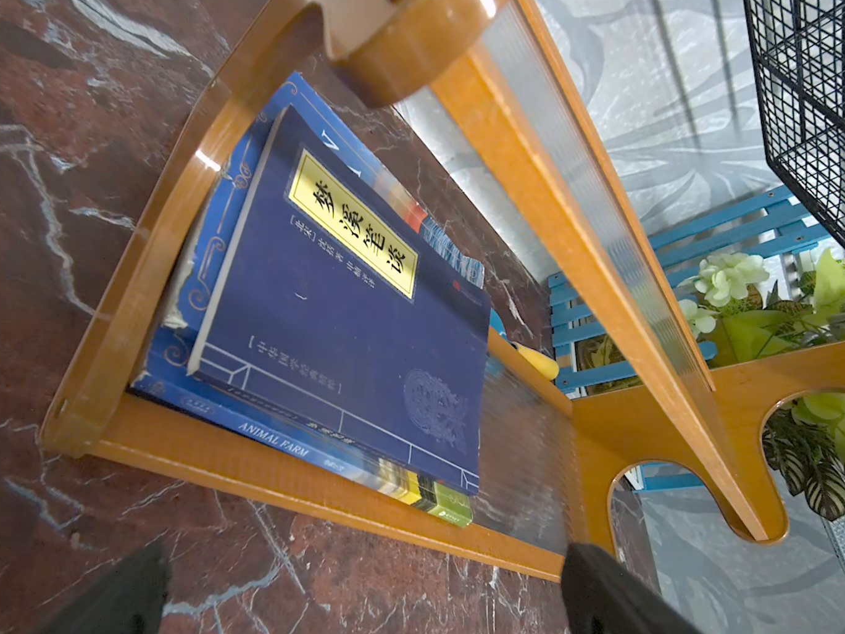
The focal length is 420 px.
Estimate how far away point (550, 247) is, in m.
0.098
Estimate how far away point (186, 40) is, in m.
0.242
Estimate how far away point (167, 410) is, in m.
0.149
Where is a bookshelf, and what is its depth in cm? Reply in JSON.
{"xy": [455, 34], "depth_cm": 6.4}
